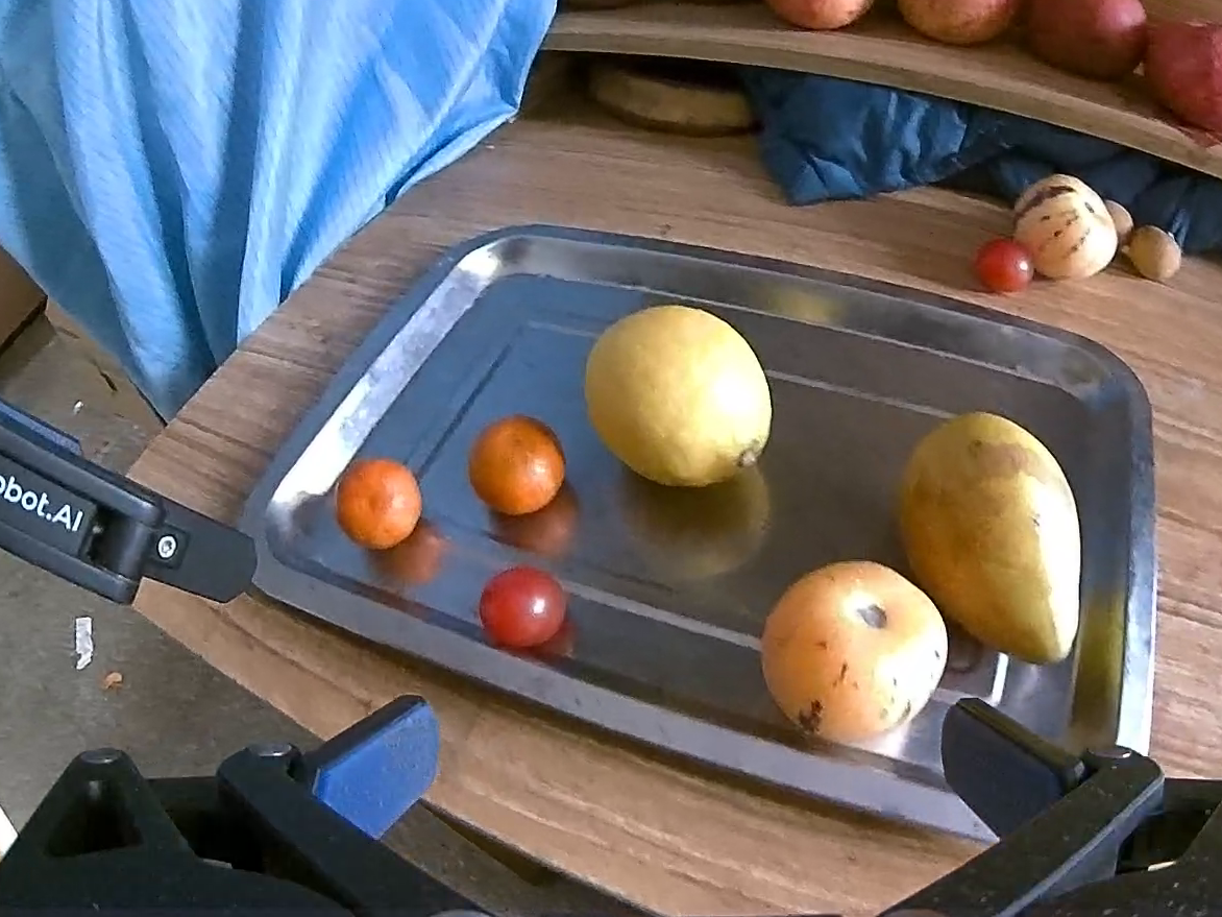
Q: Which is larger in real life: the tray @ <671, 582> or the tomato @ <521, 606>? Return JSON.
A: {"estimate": "tray"}
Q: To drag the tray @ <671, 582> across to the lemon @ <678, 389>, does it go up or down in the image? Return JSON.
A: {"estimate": "up"}
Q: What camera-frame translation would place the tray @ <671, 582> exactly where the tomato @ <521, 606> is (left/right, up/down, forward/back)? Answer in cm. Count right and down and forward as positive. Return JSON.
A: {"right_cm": -4.2, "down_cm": 0.5, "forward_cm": -2.5}
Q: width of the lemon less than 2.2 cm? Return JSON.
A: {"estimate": false}
